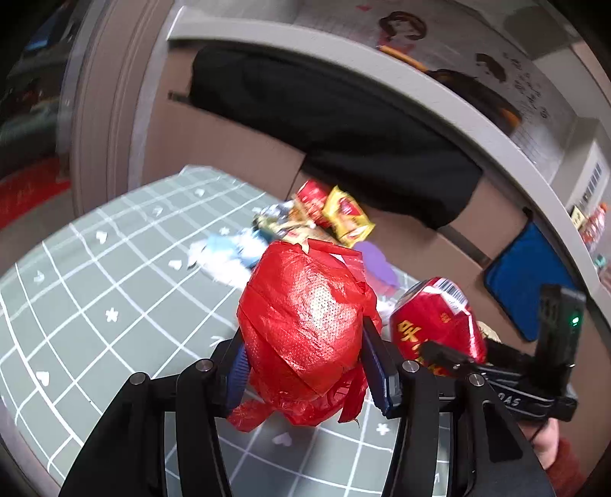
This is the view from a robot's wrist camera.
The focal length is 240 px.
Input: What distance separates point (256,313) from the camera? Give it in centimeters.
Output: roughly 9.5 cm
Input: The crumpled red plastic bag at pixel (305,328): less than 6 cm from camera?
Output: no
Input: So how far away from us is point (324,450) in this picture? Give it in centimeters.
Output: roughly 15.1 cm
Input: Tell me the distance from the viewpoint to point (177,361). Give it in centimeters.
Output: roughly 16.1 cm
